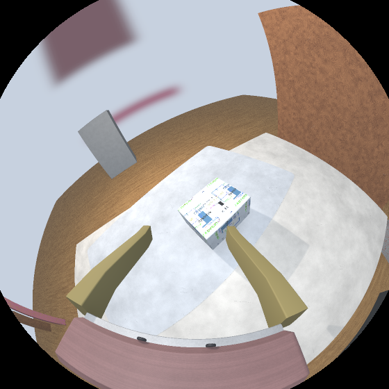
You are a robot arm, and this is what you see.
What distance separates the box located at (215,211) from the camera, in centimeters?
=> about 23.1 cm
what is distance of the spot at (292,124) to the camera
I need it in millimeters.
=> about 417 mm
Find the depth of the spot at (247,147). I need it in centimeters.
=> about 42.9 cm
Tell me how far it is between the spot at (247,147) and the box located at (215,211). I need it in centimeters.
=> about 31.5 cm
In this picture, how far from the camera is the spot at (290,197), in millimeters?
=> about 257 mm
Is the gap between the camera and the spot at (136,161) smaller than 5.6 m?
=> yes
